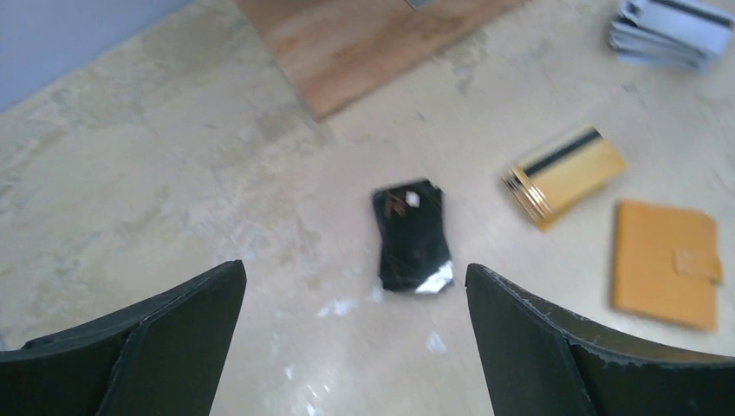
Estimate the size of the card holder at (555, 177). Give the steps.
Real size ≈ 10.3 cm
Edges: (520, 204), (606, 139)
Size in pixels = √((606 − 520)² + (204 − 139)²) = 108 px
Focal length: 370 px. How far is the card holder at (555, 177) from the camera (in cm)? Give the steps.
Depth = focal length × real size ÷ size in pixels = 370 × 10.3 ÷ 108 = 35.3 cm
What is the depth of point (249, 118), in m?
0.424
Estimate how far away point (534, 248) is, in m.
0.354
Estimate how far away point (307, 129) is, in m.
0.413
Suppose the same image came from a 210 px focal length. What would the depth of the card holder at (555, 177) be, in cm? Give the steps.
Depth = focal length × real size ÷ size in pixels = 210 × 10.3 ÷ 108 = 20.0 cm
